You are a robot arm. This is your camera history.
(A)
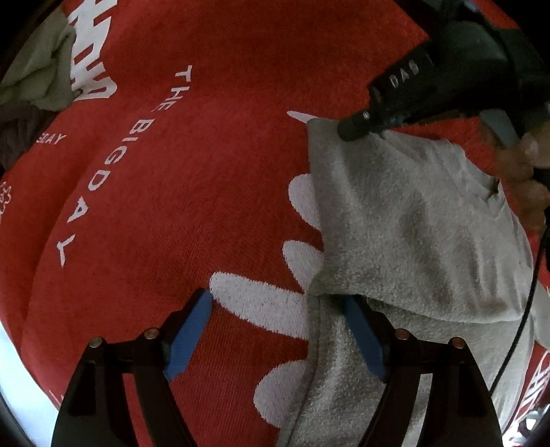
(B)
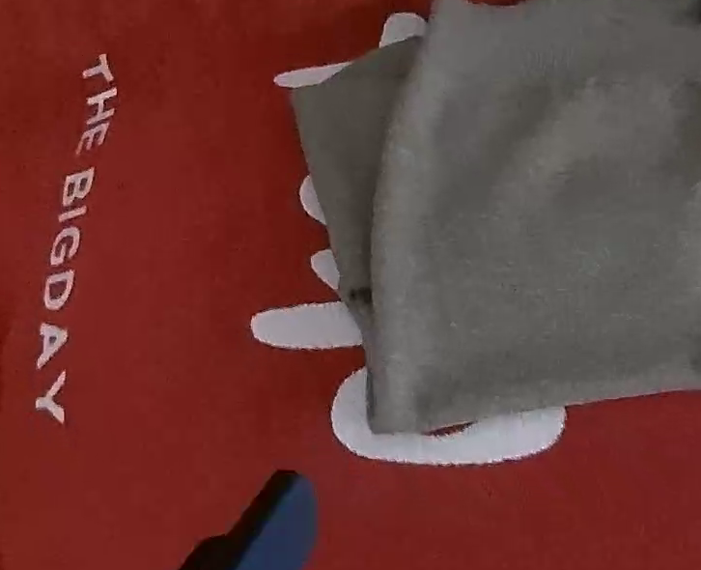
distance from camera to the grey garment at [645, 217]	0.299 metres
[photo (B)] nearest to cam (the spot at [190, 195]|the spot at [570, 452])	the spot at [570, 452]
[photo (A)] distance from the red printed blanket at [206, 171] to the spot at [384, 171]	0.141 metres
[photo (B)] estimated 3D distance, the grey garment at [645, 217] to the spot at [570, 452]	0.137 metres
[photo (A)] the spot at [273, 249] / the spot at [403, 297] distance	0.086 metres
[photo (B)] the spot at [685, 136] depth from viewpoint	0.309 metres
